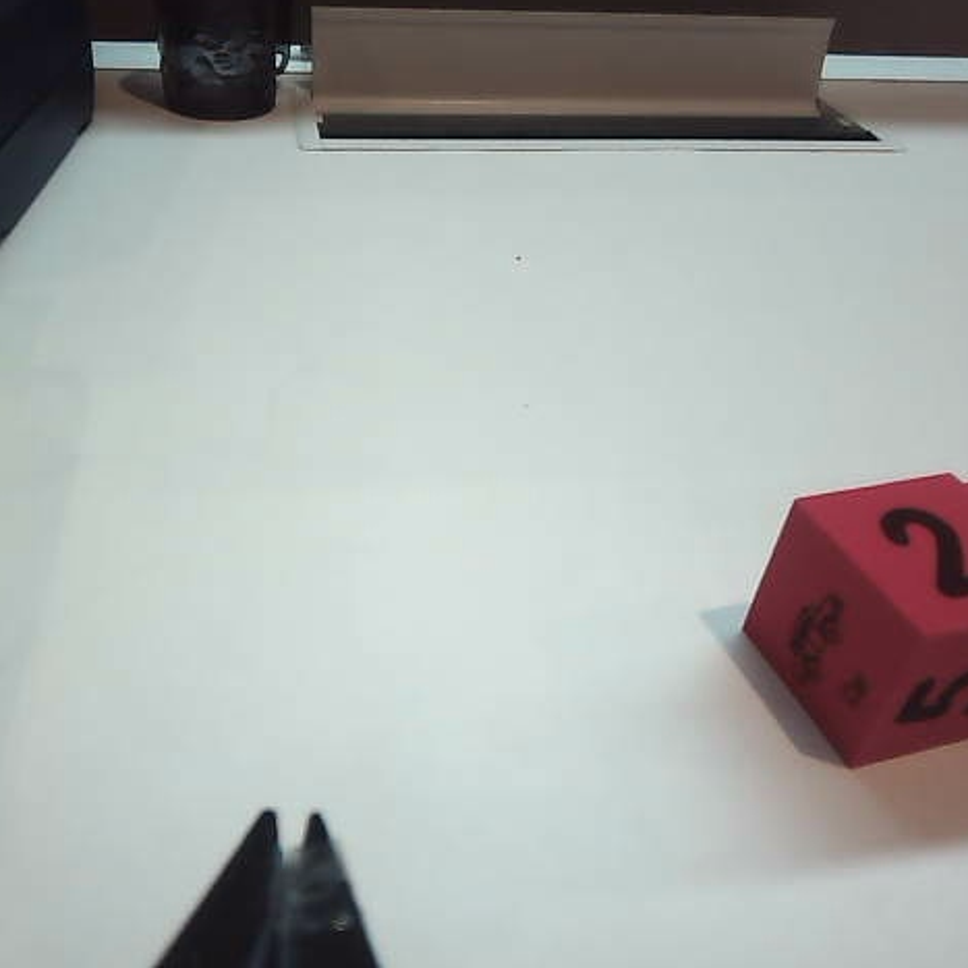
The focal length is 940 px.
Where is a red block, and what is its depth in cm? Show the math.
Location: (890, 604)
Endpoints: (870, 489), (913, 750)
Apparent size = sqrt((913 - 870)^2 + (750 - 489)^2) = 265 px
Actual size ≈ 6.8 cm
Distance from the camera = focal length * actual size / apparent size = 940 * 6.8 / 265 = 24.1 cm
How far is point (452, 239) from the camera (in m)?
0.48
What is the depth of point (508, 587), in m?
0.29
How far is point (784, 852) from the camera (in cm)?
22.3
